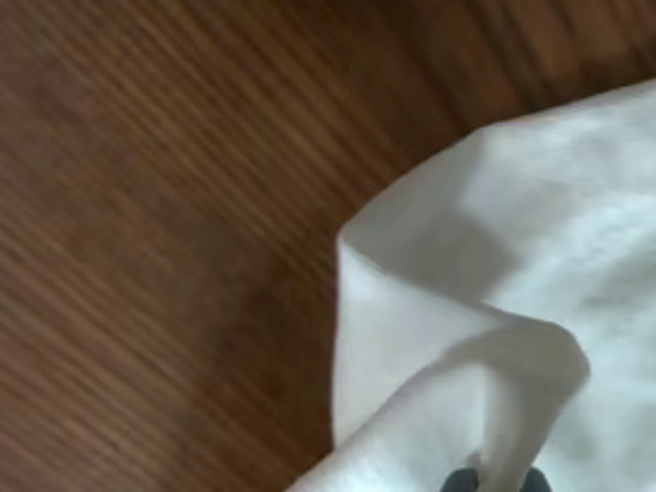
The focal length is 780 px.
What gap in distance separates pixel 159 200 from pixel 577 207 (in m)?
0.06

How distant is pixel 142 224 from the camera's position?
0.12m

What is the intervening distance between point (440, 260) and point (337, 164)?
0.02m

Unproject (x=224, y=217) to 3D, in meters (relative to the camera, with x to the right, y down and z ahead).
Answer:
(-0.014, -0.004, 0.119)

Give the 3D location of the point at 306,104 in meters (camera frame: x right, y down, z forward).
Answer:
(-0.003, -0.020, 0.115)

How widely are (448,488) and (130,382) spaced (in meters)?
0.06

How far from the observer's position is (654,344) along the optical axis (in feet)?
0.41

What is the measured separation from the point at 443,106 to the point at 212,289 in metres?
0.04

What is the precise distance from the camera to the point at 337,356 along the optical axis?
12.5cm

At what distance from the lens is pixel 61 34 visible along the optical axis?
112 mm

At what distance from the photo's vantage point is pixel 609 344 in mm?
124

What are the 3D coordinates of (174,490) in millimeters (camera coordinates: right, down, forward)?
(-23, 39, 132)

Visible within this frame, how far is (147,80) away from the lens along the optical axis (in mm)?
114

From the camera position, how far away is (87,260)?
0.12m

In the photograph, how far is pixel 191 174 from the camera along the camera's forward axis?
0.385ft

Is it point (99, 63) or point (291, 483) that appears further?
point (291, 483)

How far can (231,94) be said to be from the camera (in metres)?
0.11

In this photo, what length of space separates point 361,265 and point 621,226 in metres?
0.04

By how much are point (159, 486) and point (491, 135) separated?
0.248 ft
